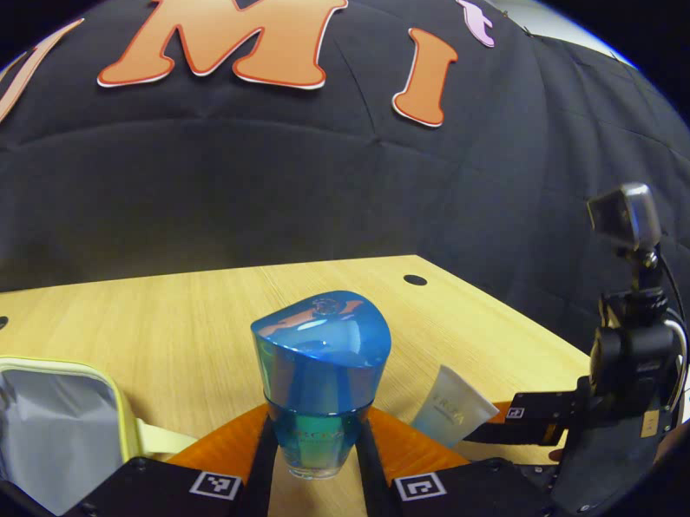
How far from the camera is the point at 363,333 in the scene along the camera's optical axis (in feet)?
0.279

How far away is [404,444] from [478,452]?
9.42 inches

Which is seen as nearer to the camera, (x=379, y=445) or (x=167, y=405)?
(x=379, y=445)

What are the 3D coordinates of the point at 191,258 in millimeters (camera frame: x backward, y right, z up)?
(-493, -304, 7)

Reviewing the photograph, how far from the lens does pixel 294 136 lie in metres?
0.471

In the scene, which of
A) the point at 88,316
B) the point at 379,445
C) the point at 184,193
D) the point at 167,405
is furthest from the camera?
the point at 184,193

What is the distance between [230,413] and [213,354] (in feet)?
0.347

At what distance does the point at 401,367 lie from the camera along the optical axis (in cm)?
35.3

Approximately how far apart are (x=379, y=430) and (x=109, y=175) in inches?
20.74

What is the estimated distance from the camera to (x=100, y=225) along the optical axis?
352 millimetres

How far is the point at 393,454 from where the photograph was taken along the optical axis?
7.8 cm

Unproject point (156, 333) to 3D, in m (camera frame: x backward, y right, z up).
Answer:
(-0.321, -0.271, -0.118)

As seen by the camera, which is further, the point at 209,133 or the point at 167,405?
the point at 209,133

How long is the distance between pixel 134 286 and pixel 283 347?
1.647 ft

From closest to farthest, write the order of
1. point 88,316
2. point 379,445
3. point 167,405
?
1. point 379,445
2. point 167,405
3. point 88,316

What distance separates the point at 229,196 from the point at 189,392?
1.252ft

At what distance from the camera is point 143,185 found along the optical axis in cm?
37.3

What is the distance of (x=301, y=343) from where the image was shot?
7.8 centimetres

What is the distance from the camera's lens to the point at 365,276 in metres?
0.629

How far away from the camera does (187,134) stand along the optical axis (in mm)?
377

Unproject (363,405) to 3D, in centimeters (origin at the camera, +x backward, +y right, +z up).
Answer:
(-9.3, 0.8, -6.4)

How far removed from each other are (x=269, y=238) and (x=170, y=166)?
0.263 metres
